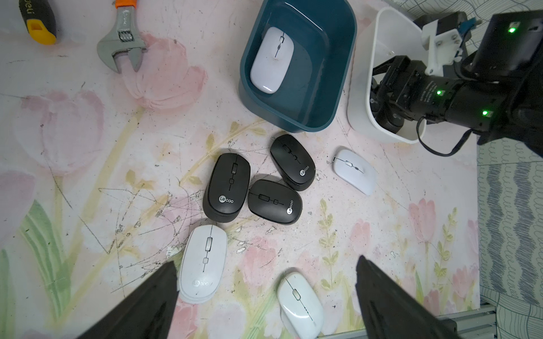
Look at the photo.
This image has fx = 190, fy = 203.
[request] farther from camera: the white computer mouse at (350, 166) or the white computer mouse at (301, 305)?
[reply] The white computer mouse at (350, 166).
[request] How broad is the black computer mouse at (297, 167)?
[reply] 59 mm.
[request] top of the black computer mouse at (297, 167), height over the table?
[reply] 31 mm.
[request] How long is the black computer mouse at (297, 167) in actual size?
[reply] 94 mm.
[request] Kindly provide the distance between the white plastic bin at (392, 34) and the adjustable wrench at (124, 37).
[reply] 516 mm.
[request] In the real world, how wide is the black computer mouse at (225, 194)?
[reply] 56 mm.
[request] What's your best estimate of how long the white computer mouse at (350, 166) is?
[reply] 106 mm.
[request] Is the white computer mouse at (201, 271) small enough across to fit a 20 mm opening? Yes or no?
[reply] No.
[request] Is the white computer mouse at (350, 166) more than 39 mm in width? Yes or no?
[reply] Yes.
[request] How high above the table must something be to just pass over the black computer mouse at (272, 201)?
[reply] 31 mm.
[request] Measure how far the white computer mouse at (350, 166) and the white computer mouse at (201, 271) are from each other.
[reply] 301 mm.
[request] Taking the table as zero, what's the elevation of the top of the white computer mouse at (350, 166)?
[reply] 26 mm.
